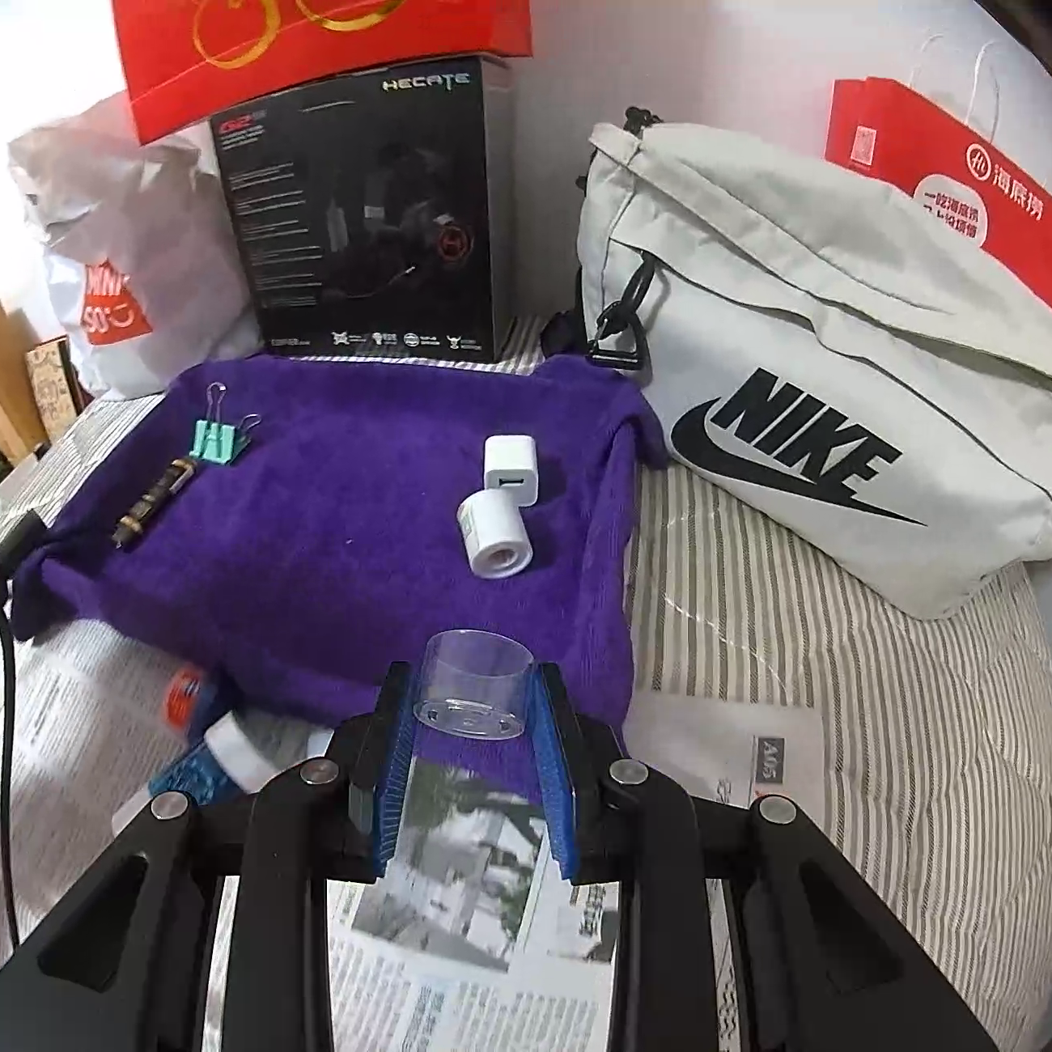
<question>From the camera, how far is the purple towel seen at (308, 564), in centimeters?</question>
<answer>24.8 cm</answer>
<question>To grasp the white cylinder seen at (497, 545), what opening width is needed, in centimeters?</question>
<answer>2.8 cm</answer>
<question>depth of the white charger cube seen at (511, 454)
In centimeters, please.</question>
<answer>25.1 cm</answer>
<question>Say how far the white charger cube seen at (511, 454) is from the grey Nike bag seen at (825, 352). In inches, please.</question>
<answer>6.6 in</answer>
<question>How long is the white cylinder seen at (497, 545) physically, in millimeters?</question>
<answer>41 mm</answer>
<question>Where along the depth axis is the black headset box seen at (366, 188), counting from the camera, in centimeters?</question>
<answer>26.8 cm</answer>
